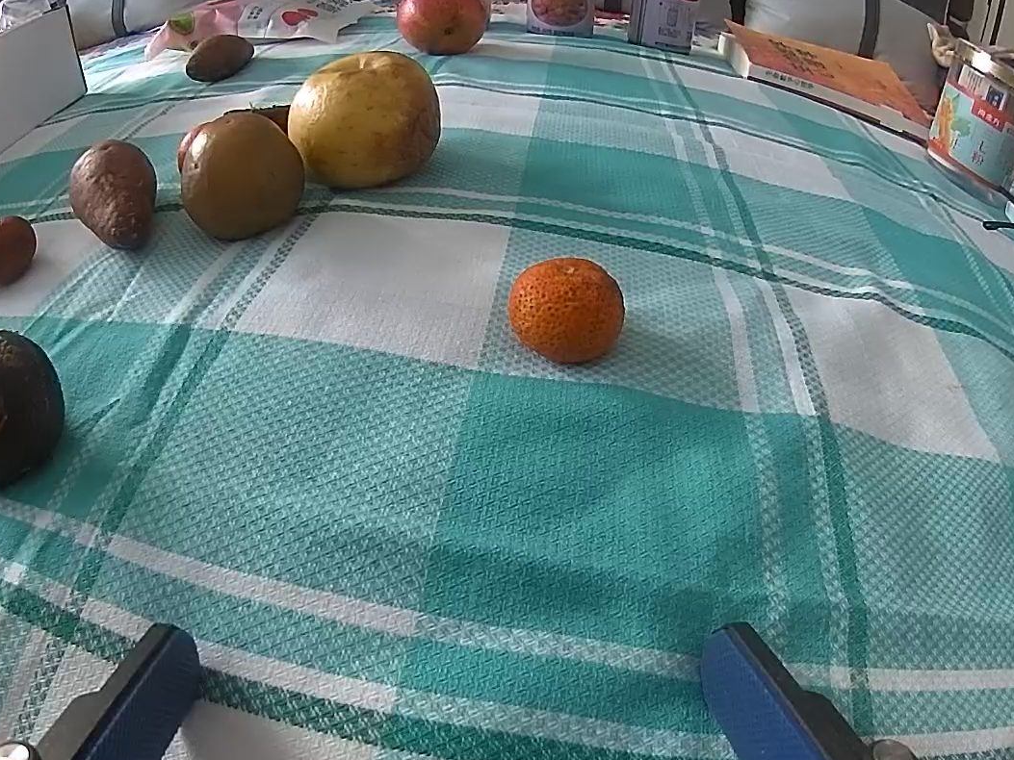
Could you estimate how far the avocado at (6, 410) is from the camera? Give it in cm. The depth is 12.3 cm.
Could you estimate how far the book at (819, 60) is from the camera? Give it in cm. The depth is 40.2 cm.
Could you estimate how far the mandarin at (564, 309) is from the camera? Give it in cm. The depth is 14.5 cm.
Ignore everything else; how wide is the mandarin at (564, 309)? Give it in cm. Just about 3.1 cm.
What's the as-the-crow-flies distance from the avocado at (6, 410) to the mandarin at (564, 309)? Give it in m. About 0.149 m, straight-line.
